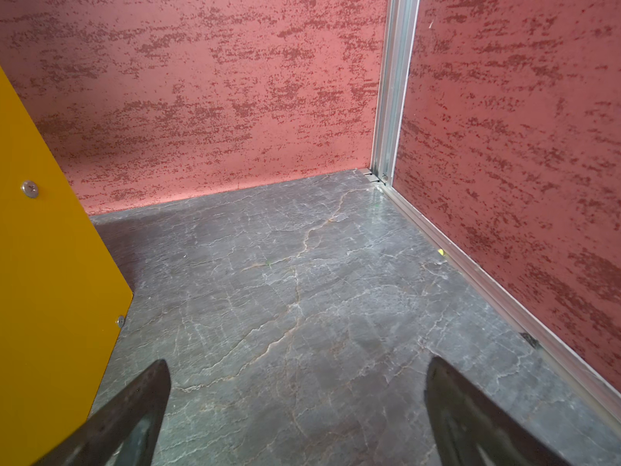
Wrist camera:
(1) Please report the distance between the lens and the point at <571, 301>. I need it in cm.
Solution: 27.0 cm.
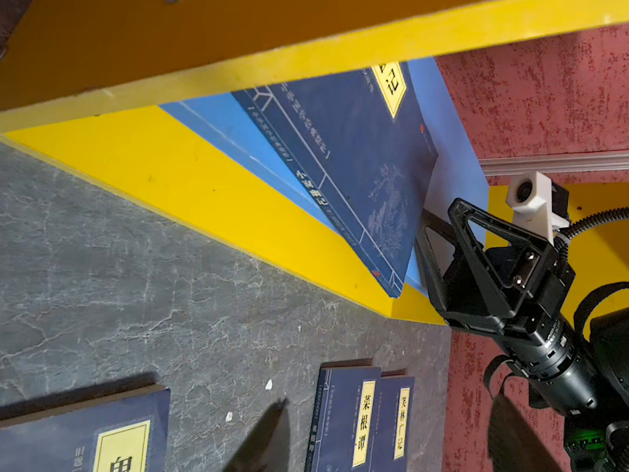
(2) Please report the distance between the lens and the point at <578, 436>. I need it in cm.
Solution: 30.1 cm.
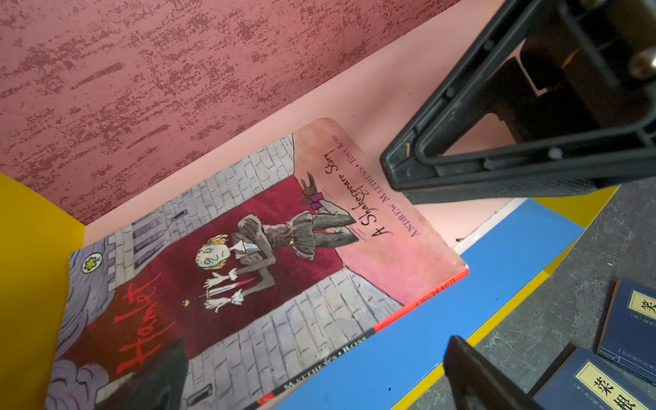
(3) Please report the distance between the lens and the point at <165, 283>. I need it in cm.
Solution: 15.3 cm.
